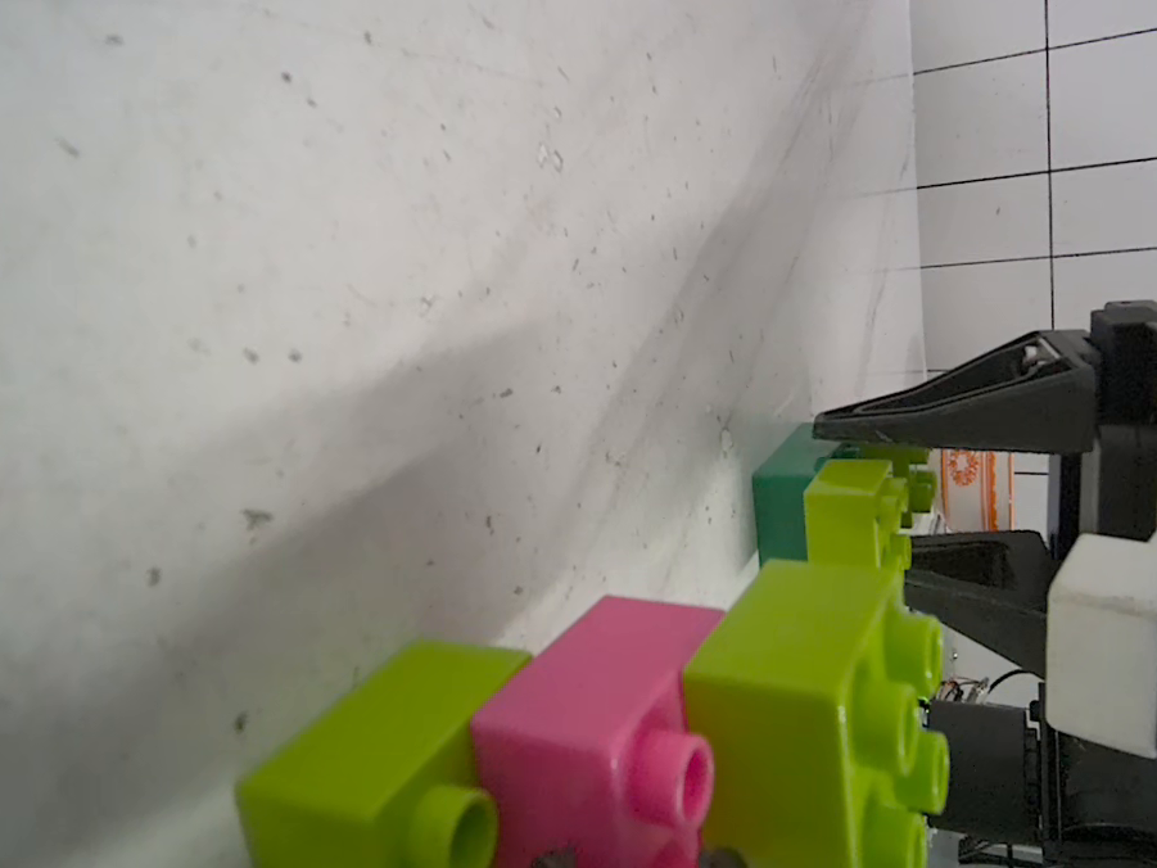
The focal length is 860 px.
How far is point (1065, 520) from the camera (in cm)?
26.6
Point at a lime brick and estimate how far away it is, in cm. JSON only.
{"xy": [373, 827], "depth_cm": 8.5}
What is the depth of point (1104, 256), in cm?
62.7
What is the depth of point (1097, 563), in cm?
17.1
